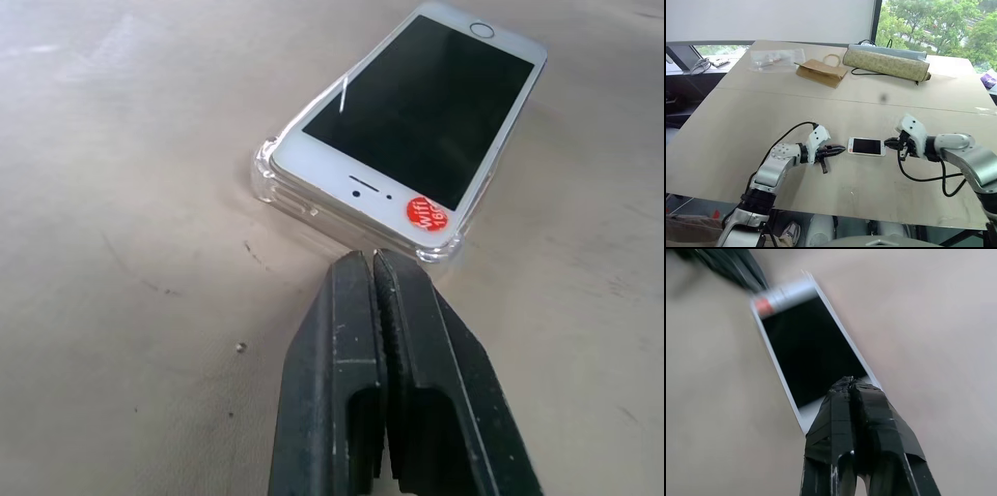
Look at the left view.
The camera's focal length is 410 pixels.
please estimate depth for the red round sticker at pixel (424, 213)
Use millimetres.
Answer:
Close to 105mm.
Looking at the red round sticker at pixel (424, 213), how wide is it? Use millimetres.
Answer:
The red round sticker at pixel (424, 213): about 11mm.
